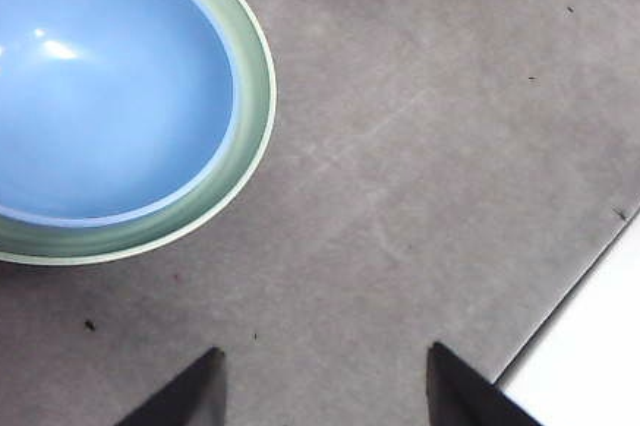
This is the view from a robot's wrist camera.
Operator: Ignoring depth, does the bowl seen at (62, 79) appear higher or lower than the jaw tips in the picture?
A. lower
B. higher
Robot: B. higher
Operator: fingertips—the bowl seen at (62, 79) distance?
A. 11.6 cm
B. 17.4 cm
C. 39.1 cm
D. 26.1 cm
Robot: D. 26.1 cm
